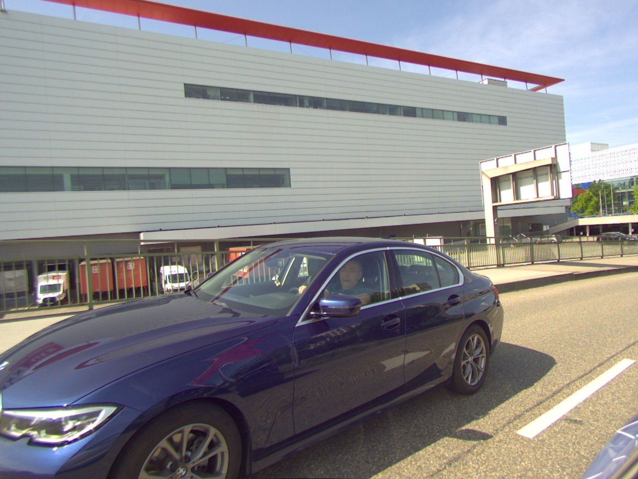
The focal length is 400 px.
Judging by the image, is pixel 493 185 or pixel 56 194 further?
pixel 56 194

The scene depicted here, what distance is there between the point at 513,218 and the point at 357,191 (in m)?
33.9

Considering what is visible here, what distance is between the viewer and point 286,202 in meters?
50.6

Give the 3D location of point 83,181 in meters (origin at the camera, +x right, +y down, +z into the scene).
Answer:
(-24.18, -5.75, 39.98)

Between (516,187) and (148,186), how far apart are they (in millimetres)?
37905

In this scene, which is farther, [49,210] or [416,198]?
[416,198]

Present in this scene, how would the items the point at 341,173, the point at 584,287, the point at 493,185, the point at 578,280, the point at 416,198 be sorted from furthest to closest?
the point at 416,198 > the point at 341,173 > the point at 493,185 > the point at 578,280 > the point at 584,287

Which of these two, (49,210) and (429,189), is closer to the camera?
(49,210)

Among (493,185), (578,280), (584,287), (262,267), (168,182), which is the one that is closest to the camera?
(262,267)

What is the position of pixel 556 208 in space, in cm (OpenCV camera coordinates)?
(4093, -510, 6910)

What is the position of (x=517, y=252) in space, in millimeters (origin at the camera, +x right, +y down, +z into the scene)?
(8477, 552, 17072)

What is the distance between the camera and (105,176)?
41025 millimetres

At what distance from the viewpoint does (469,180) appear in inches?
2612

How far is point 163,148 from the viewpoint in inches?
1721

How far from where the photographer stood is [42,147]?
1512 inches

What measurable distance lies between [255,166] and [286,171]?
468cm

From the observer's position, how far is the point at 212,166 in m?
46.2

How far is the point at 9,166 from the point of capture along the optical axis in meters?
37.1

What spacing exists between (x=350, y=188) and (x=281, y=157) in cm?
1084

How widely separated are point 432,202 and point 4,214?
53915mm

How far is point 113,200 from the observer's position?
4130 cm

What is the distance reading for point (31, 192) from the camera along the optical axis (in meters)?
37.9

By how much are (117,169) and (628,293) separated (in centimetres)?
4415
